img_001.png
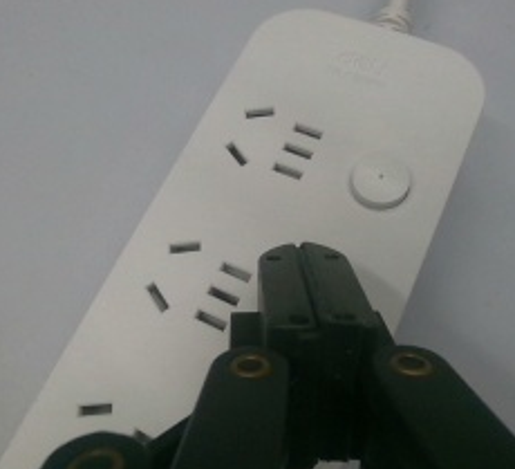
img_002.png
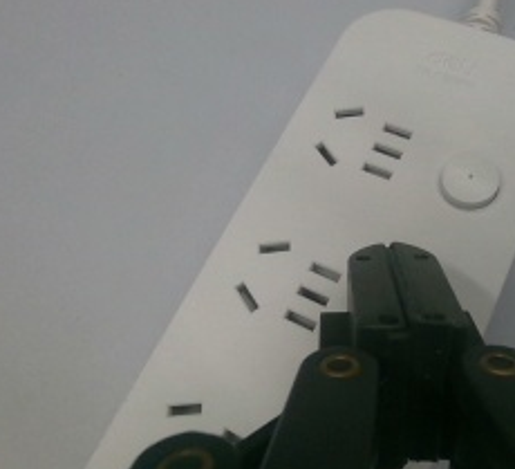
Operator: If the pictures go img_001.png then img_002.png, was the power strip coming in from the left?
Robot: yes
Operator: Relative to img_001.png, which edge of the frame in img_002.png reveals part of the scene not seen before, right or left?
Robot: left
